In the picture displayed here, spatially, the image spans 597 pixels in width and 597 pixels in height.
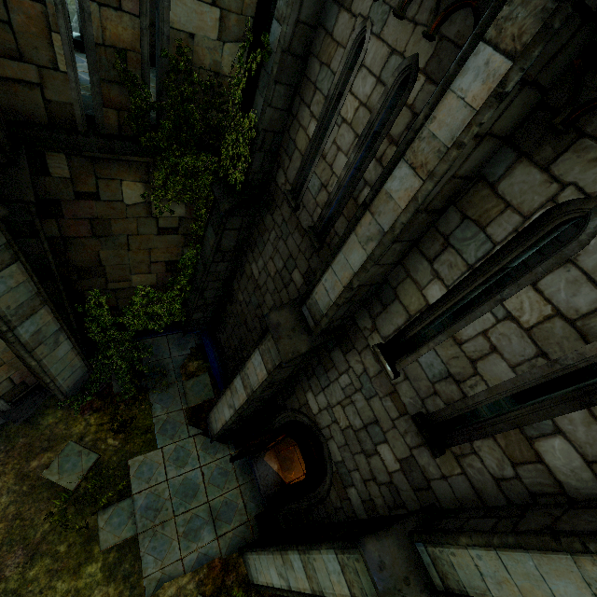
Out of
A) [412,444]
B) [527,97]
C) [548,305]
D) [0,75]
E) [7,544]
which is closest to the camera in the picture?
[527,97]

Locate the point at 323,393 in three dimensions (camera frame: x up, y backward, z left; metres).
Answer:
(-1.66, -5.22, -0.43)

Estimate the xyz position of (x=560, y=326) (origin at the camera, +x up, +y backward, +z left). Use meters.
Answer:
(-0.22, -2.35, -2.06)

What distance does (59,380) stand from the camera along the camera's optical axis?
23.0 ft

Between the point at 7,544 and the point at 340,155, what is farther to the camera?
the point at 7,544

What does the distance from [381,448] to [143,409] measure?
672 centimetres

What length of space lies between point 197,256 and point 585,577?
8075 millimetres

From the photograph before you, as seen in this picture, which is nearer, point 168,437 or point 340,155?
point 340,155

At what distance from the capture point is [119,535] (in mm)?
6582

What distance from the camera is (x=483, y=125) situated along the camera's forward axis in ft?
7.25

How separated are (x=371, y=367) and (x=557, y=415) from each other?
2.09 m

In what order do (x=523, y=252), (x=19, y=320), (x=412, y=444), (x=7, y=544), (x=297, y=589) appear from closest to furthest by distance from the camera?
(x=523, y=252) → (x=412, y=444) → (x=297, y=589) → (x=19, y=320) → (x=7, y=544)

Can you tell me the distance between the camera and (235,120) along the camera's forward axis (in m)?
5.46

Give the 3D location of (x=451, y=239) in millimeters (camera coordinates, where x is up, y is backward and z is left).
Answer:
(594, -2992, -1538)

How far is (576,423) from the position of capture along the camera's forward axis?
2336 millimetres

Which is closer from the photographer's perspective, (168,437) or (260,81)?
(260,81)

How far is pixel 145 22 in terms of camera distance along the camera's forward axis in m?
4.21

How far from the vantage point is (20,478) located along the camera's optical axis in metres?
6.70

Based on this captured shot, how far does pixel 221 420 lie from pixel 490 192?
719cm

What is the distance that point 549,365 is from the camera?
7.97 ft

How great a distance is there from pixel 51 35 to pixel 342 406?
262 inches

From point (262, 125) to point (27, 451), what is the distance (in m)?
8.91

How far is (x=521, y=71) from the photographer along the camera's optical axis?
196 centimetres
